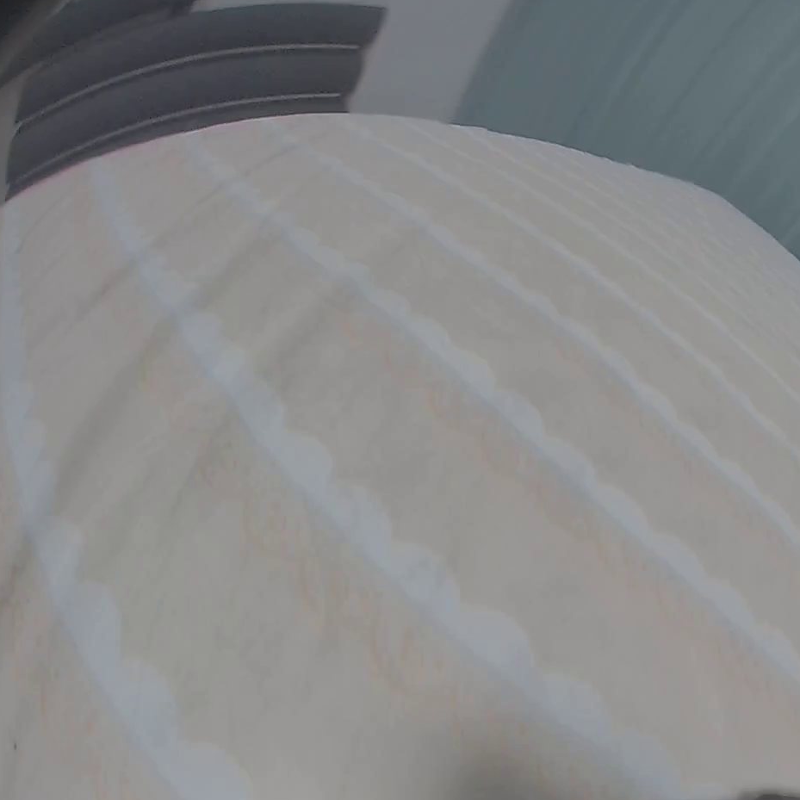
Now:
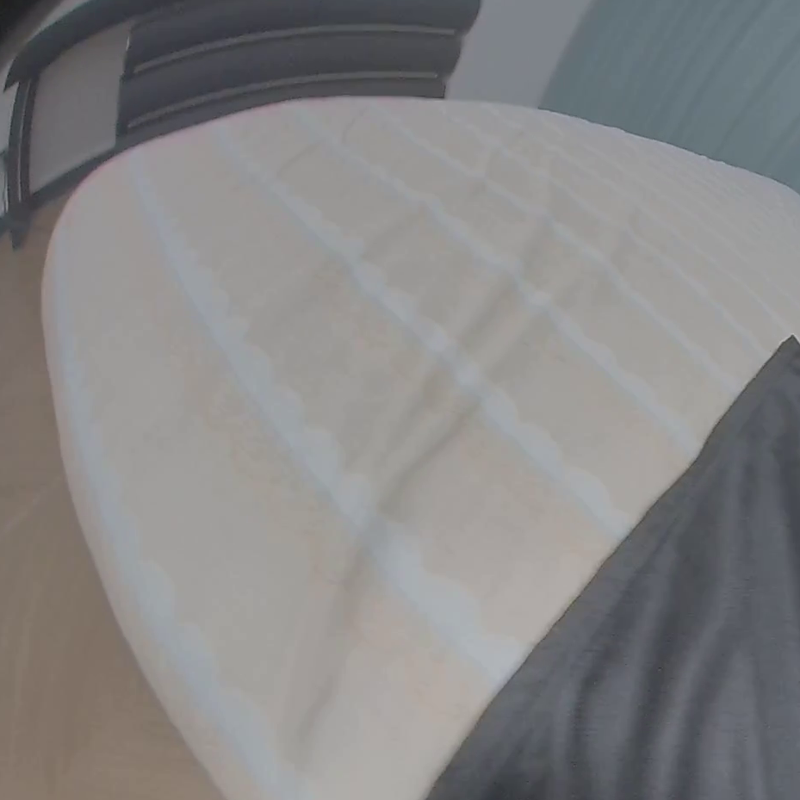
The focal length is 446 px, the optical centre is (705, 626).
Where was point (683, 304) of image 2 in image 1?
[418, 429]
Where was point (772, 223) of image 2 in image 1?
[681, 231]
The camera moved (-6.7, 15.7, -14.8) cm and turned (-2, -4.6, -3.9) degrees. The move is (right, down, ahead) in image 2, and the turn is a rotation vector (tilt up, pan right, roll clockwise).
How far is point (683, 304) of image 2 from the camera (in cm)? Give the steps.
Match in image 1: (418, 429)
Lens distortion: too large to triangulate
Depth by eye ≈ 28.4 cm
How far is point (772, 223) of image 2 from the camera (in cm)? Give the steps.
Match in image 1: (681, 231)
Lens distortion: too large to triangulate
Depth by eye ≈ 55.1 cm
